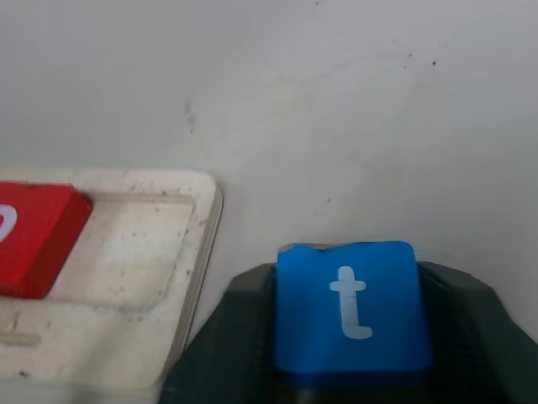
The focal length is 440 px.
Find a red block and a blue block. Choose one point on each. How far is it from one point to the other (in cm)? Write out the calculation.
Red block: at (16, 232), depth ~ 11.1 cm
Blue block: at (351, 319), depth ~ 8.6 cm
Gap in the image plane ~ 8.4 cm
Depth gap = 11.1 - 8.6 = 2.5 cm
Straight-line distance = sqrt(gap in the image plane**2 + depth gap**2) = sqrt(8.4**2 + 2.5**2) = 8.8 cm
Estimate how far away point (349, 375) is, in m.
0.08
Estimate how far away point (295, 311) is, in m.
0.09
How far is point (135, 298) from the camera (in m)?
0.10
